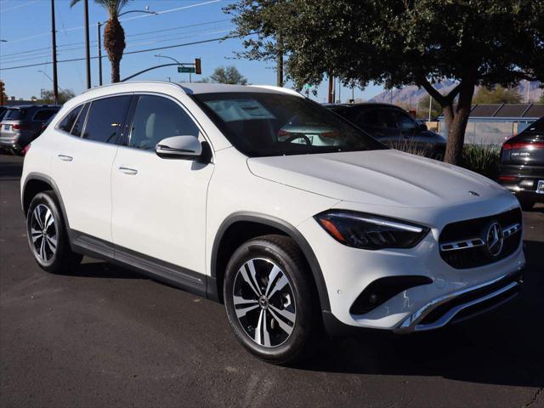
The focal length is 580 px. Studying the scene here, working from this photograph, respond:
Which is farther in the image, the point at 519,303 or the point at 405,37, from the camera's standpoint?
the point at 405,37

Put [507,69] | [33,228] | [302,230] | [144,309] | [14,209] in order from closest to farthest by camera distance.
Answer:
[302,230] < [144,309] < [33,228] < [14,209] < [507,69]

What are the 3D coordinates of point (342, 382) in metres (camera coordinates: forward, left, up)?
(3.39, -0.41, -1.05)

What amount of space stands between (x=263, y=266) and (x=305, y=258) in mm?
325

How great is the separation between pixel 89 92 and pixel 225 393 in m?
3.30

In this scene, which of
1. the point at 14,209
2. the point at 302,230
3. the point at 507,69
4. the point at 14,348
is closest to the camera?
the point at 302,230

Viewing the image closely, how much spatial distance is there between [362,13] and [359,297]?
8.16 meters

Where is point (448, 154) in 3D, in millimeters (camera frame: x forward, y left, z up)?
(12219, -3713, 1047)

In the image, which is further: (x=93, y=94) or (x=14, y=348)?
(x=93, y=94)

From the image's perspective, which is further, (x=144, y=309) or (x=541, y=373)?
(x=144, y=309)

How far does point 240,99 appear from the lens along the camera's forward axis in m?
4.48

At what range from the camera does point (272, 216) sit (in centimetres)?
337

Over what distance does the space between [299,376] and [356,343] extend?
636 millimetres

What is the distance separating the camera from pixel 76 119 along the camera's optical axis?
5.36m

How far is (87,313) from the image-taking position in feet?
15.1

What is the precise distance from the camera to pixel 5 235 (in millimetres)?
7578

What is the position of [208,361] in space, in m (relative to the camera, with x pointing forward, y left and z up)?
(3.71, 0.40, -1.01)

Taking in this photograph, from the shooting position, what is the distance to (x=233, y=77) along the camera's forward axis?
6800 centimetres

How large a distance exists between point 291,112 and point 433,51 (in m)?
7.36

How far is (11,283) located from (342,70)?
8247 mm

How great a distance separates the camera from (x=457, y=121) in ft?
40.3

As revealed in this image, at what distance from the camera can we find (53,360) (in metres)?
3.75

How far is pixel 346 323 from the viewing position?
10.2 feet
